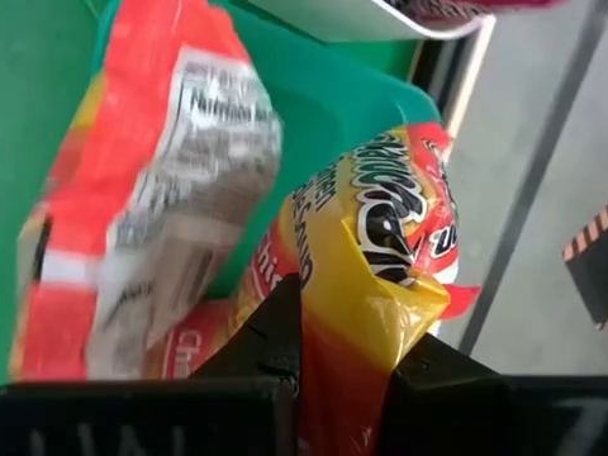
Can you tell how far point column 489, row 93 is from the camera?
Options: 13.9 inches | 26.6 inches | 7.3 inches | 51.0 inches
51.0 inches
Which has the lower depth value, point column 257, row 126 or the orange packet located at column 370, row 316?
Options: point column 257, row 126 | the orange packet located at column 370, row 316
the orange packet located at column 370, row 316
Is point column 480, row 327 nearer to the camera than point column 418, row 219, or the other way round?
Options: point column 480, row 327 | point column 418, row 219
point column 418, row 219
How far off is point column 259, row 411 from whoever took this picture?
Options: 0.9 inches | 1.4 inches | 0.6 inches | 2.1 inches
1.4 inches
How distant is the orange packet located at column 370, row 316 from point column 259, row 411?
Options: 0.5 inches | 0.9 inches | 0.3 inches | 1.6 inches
1.6 inches
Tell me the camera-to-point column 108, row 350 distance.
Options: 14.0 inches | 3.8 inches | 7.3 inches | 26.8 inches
3.8 inches
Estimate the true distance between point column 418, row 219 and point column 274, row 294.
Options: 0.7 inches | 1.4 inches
1.4 inches
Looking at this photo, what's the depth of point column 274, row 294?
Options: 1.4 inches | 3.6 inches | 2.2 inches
3.6 inches
